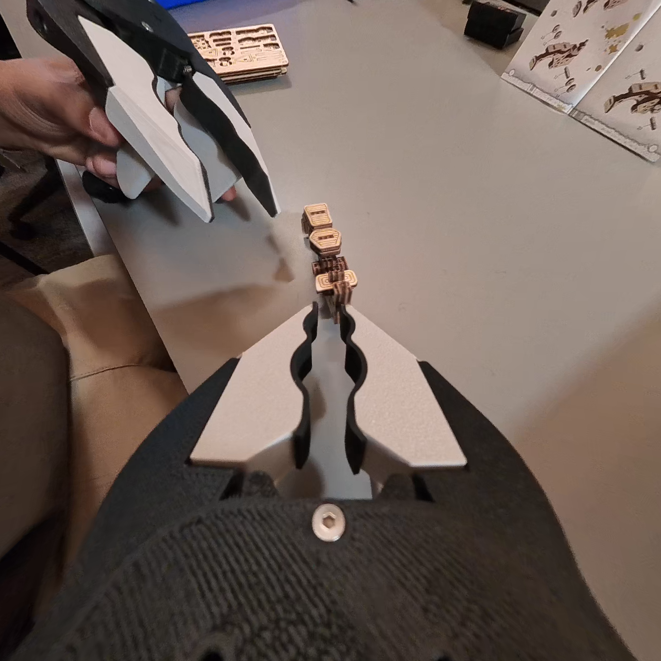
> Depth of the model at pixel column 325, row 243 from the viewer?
It's roughly 16.0 centimetres from the lens.
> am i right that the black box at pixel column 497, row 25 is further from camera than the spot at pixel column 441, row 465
Yep.
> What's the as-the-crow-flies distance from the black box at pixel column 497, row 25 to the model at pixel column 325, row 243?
roughly 39.3 centimetres
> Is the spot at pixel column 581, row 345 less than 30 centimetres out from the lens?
Yep.
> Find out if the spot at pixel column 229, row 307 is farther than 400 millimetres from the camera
Nope.
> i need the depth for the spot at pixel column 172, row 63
Its depth is about 16.8 centimetres.
